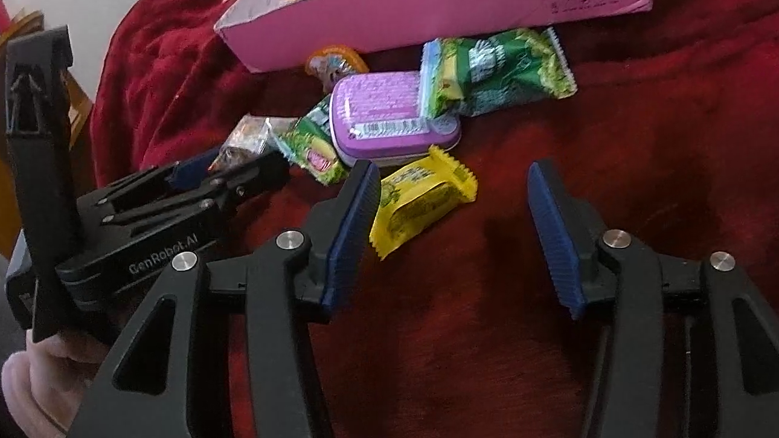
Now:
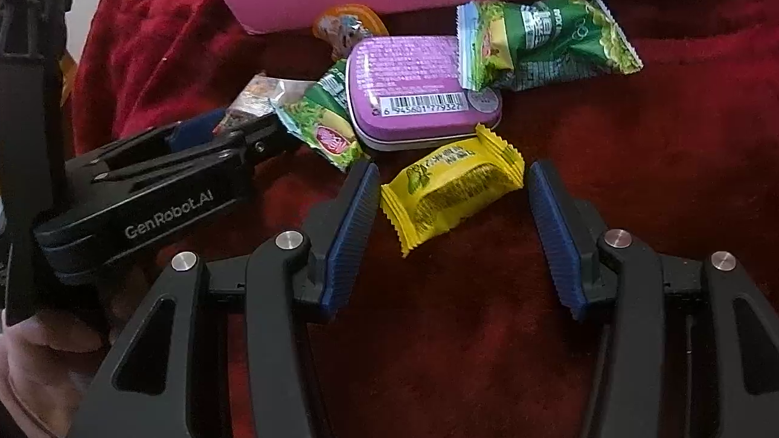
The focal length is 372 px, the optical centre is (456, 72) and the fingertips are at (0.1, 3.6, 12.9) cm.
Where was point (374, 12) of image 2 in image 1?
[356, 52]
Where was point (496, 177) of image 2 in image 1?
[453, 192]
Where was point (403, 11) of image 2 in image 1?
[380, 49]
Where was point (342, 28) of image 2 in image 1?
[329, 67]
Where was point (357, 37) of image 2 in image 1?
[341, 74]
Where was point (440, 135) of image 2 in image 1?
[406, 153]
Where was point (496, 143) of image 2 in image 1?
[448, 163]
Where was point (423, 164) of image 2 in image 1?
[390, 182]
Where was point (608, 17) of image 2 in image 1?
[552, 46]
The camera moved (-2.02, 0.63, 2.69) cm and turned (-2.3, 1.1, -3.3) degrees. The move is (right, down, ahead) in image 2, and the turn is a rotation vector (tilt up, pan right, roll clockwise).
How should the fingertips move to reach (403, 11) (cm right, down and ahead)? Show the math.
Same point in image 1: (380, 49)
Lens distortion: small
Without the rotation = (380, 49) rotated by (2.3, -1.1, 3.3) degrees = (374, 29)
Parallax in x = 374 - 403 = -29 px
Pixels from centre = 374 - 456 = -82 px
Depth = (focal length * move right - pixels from centre * move ahead) / parallax = (372 * (-2.02) - (-82) * 2.69) / (-29) = (-751.44 - (-220.58)) / (-29) = -530.86 / (-29) = 18.3 cm
Right of the camera = (x - centre x) * depth / focal length = (403 - 456) * 18.3 / 372 = -2.6 cm
Down from the camera = (y - centre y) * depth / focal length = (11 - 72) * 18.3 / 372 = -3.0 cm
From the fingertips = (right, down, depth) - fingertips = (-2.6, -3.0, 18.3) - (0.1, 3.6, 12.9) = (-2.7, -6.6, 5.4) cm
Is that point where the fingertips would close? no
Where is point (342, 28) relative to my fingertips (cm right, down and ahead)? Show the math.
Same point in image 1: (329, 67)
Lens distortion: too large to triangulate
Depth ≈ 18.2 cm
Right of the camera ≈ -5.8 cm
Down from the camera ≈ -2.2 cm
From the fingertips = (right, down, depth) - fingertips = (-5.8, -2.2, 18.2) - (0.1, 3.6, 12.9) = (-5.9, -5.8, 5.3) cm
Is that point where the fingertips would close? no
